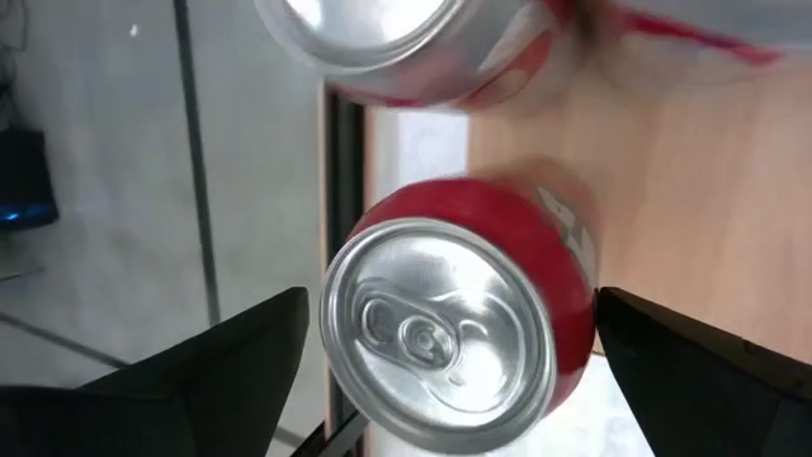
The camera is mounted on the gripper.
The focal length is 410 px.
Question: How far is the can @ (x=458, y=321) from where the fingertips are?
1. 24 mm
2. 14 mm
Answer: 1.

